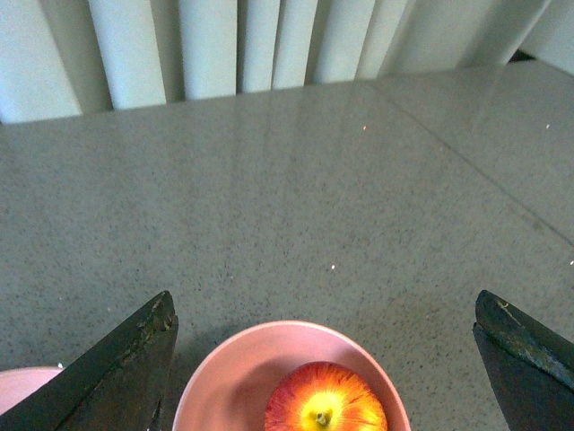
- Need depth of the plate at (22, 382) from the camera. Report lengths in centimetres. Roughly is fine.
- 22 cm
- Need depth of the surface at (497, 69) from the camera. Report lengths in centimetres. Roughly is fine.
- 83 cm
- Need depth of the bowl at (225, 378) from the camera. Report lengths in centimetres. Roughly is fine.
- 23 cm
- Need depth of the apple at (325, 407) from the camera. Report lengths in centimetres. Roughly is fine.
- 19 cm
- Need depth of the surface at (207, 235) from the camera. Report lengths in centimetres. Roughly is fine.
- 35 cm
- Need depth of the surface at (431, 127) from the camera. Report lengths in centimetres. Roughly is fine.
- 58 cm
